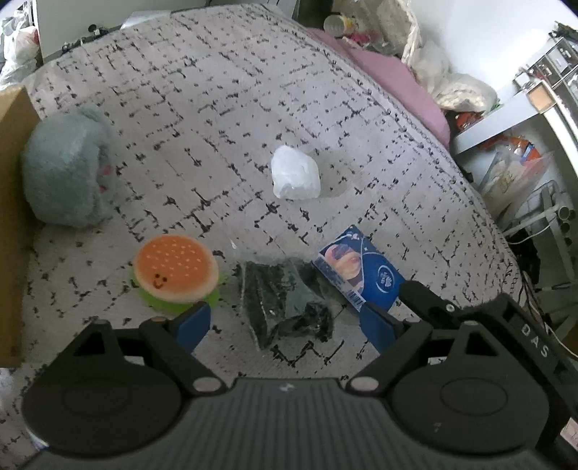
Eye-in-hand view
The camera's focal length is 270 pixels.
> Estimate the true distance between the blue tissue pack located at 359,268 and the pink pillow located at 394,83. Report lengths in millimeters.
401 mm
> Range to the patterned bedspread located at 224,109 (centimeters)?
26 cm
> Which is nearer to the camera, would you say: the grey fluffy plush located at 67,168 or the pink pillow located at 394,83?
the grey fluffy plush
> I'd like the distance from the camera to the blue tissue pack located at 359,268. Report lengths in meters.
0.20 m
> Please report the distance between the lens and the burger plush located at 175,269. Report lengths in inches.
6 in
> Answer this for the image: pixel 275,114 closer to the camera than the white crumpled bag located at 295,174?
nope
